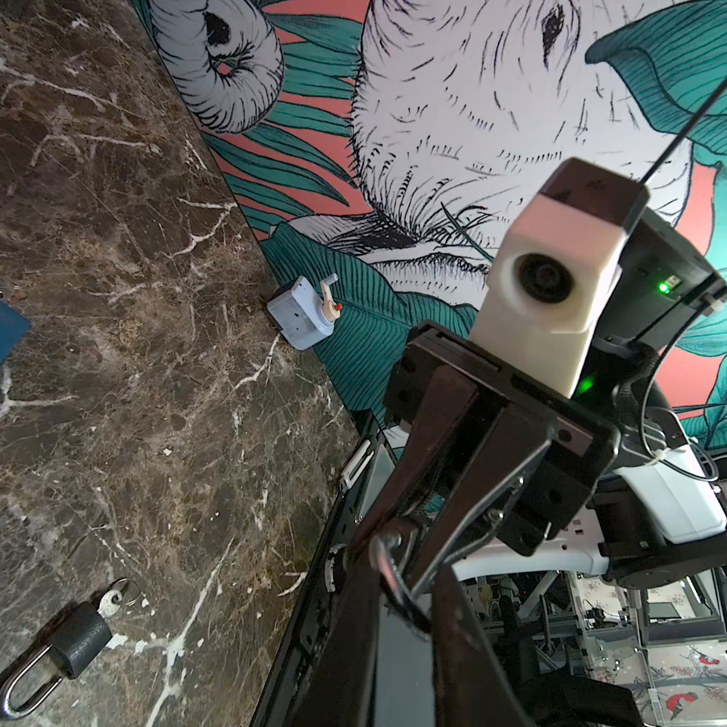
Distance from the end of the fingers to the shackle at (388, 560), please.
Looks like 0.006 meters.
